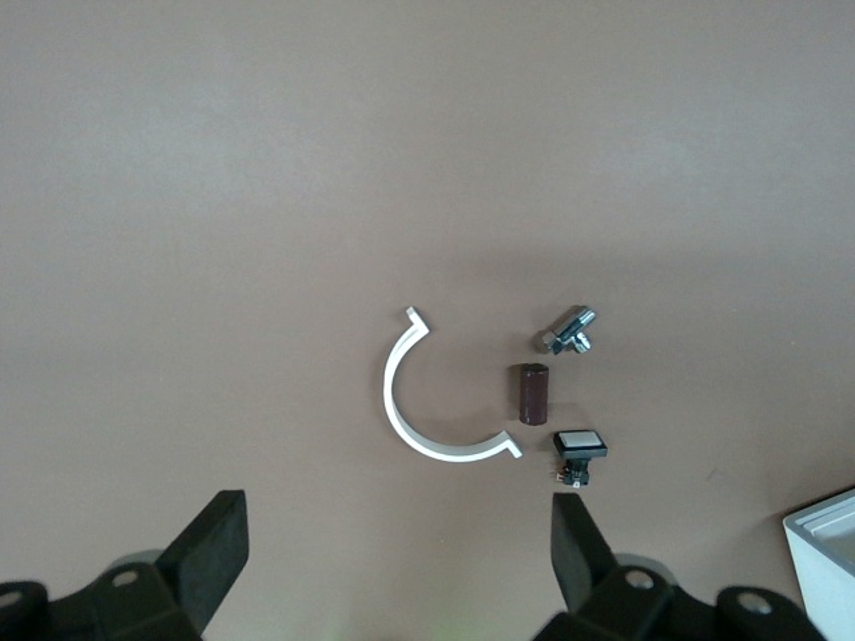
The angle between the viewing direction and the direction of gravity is 14 degrees.
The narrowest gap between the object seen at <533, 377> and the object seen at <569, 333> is 1.6 centimeters.
